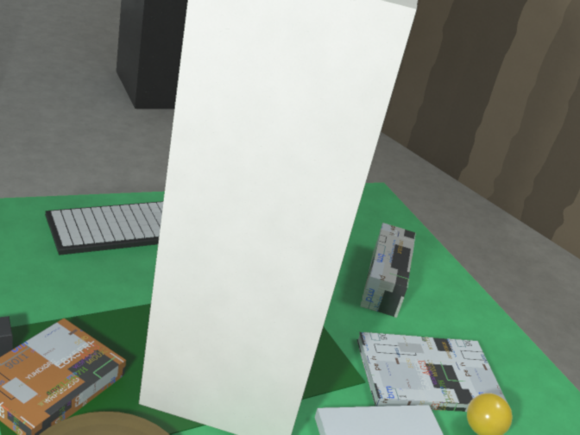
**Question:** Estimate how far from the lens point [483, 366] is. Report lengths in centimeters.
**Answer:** It's about 120 cm away.

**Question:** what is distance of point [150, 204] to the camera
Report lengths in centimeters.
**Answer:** About 142 cm.

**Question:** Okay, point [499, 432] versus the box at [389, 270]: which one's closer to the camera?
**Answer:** Point [499, 432] is closest.

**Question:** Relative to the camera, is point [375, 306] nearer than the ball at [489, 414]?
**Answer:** nope

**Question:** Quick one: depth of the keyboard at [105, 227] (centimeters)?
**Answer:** Depth: 132 cm.

